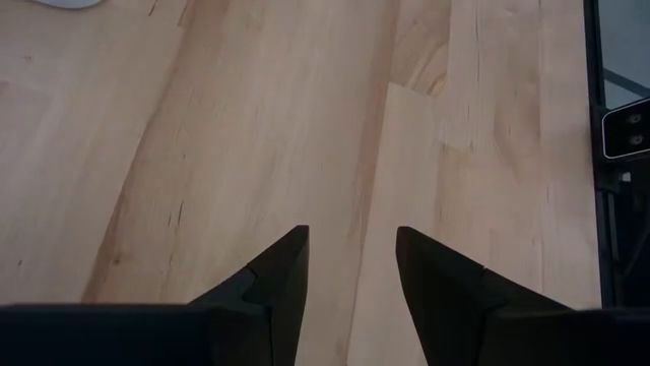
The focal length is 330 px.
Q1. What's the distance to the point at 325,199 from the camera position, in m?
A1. 0.204 m

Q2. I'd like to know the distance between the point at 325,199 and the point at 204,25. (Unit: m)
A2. 0.134 m

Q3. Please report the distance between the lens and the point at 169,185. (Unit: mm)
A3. 180 mm

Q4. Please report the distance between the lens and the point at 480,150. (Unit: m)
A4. 0.248 m

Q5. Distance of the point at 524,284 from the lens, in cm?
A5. 23.2 cm

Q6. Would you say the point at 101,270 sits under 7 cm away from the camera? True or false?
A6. False

